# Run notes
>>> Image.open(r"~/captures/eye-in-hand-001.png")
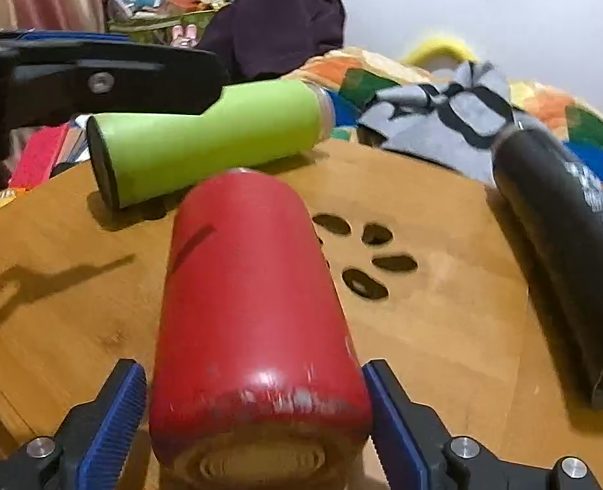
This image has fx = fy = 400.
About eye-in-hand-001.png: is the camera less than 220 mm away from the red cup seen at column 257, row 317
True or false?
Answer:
true
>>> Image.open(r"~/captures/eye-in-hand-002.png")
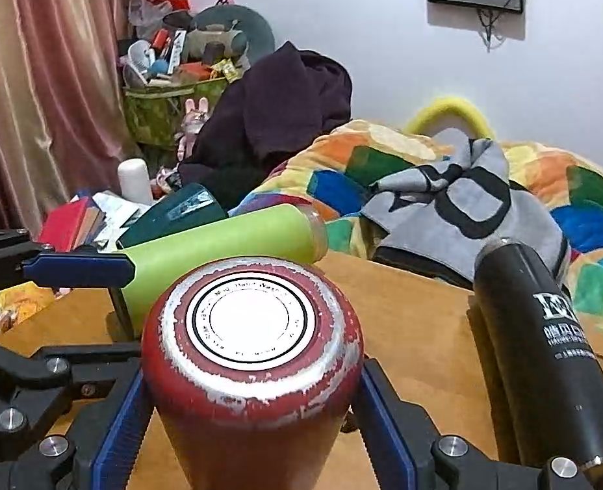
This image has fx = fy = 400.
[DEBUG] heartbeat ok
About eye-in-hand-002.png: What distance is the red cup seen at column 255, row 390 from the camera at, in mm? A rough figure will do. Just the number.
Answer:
83
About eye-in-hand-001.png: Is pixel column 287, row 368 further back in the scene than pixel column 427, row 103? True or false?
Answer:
false
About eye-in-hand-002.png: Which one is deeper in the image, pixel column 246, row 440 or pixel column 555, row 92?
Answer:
pixel column 555, row 92
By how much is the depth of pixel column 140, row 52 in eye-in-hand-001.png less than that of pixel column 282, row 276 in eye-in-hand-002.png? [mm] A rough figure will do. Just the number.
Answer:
26
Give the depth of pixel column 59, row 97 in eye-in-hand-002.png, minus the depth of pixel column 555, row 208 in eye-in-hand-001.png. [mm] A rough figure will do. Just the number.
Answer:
1332
